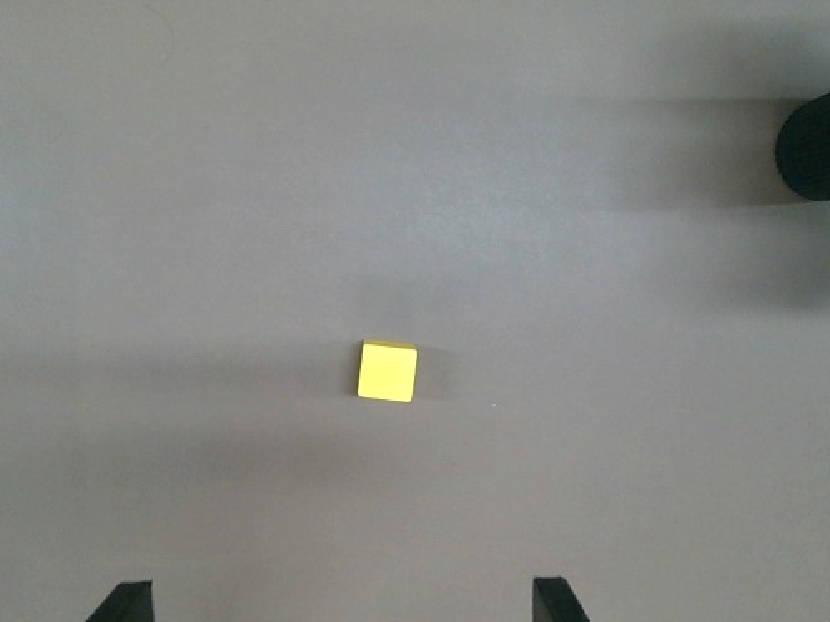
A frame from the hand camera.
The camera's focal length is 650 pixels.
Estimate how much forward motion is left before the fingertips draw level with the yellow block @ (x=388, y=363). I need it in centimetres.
42.8
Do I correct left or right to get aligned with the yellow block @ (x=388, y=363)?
right
